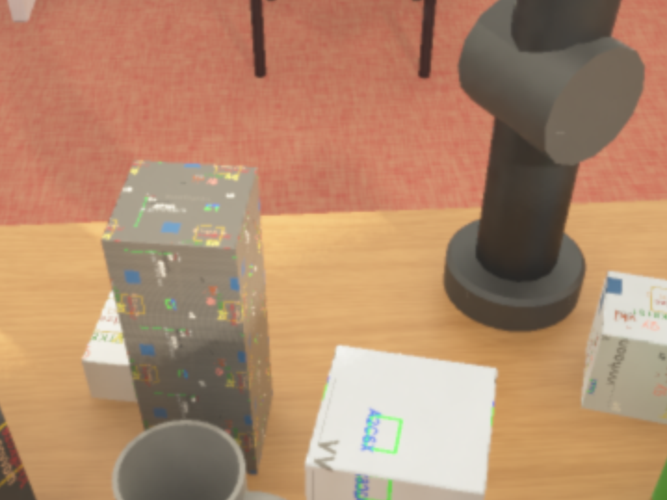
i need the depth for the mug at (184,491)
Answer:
I'd say 1.9 feet.
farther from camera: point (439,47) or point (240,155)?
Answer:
Looks like point (439,47).
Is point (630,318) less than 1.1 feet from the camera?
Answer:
nope
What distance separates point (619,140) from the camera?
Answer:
Roughly 6.6 feet.
